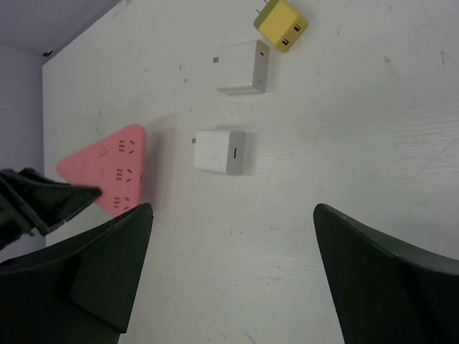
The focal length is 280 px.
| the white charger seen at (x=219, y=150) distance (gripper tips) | 19.9cm |
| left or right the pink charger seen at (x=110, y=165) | left |
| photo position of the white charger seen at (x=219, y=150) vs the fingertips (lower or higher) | higher |
